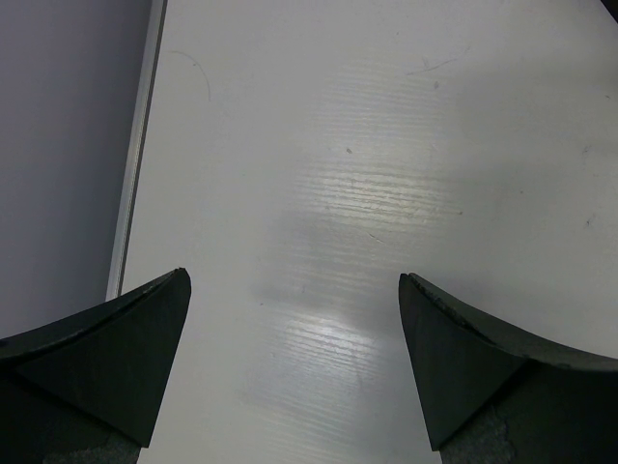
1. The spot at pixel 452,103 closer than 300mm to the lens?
Yes
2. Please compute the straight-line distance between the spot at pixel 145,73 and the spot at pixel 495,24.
Roughly 247mm
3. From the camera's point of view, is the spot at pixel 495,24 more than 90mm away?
Yes
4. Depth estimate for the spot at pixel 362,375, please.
Roughly 234mm
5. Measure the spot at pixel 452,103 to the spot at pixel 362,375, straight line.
Roughly 174mm
